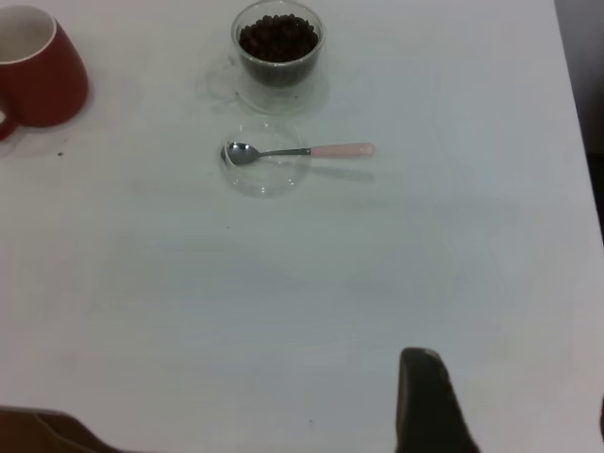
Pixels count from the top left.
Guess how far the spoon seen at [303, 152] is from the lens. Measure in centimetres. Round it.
57 cm from the camera.
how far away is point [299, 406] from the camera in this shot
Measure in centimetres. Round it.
It's roughly 45 cm from the lens.
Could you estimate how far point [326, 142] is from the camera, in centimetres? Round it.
Estimated at 57 cm.
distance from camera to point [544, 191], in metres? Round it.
Looks like 0.55 m.
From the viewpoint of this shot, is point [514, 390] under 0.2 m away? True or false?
False
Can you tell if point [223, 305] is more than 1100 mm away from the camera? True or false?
False
